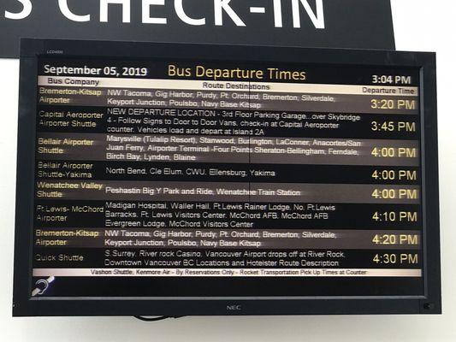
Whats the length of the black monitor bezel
95 centimeters
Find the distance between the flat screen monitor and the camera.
192 centimeters
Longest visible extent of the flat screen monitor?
95 centimeters
